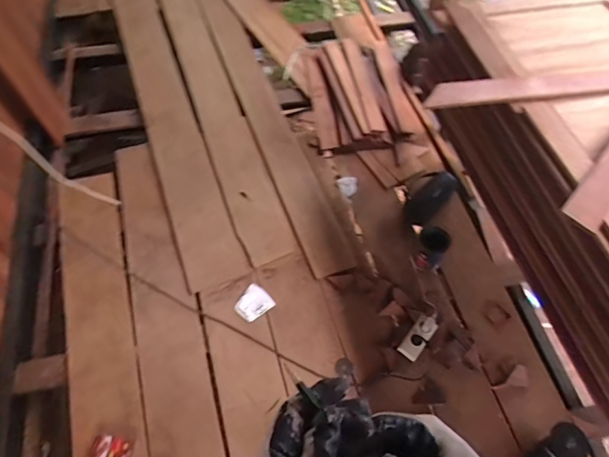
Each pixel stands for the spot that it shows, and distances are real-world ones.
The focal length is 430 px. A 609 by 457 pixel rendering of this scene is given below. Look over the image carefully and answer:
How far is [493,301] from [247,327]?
0.818 metres

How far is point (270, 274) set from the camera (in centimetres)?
144.0

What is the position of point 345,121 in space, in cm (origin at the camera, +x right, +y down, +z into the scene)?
(17.2, -44.6, 177.5)

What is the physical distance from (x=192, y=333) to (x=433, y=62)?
1089mm

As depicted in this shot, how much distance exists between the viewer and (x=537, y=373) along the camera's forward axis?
125.3 centimetres

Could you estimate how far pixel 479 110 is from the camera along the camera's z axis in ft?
3.248

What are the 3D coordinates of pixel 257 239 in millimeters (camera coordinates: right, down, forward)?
(-164, 39, 1511)

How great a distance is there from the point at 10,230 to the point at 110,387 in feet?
1.841

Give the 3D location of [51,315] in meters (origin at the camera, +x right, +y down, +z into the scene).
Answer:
(-0.831, 0.286, 1.432)

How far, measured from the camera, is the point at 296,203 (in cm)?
158.6

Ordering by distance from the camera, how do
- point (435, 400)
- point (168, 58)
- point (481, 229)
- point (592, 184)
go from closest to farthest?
point (592, 184), point (435, 400), point (481, 229), point (168, 58)

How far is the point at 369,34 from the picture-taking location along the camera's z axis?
2.093 meters

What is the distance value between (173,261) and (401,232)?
790 millimetres

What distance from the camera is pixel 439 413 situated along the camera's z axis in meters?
1.228

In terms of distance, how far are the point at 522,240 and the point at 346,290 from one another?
2.029 feet

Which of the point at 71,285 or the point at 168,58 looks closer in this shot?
the point at 71,285

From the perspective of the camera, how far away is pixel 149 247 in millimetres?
1480

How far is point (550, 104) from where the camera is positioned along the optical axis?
38.58 inches

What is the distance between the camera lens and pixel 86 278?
4.561 ft

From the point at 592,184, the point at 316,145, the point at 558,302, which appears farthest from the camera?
the point at 316,145

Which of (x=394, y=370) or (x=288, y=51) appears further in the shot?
(x=288, y=51)

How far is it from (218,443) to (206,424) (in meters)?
0.062

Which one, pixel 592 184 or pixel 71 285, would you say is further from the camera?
pixel 71 285
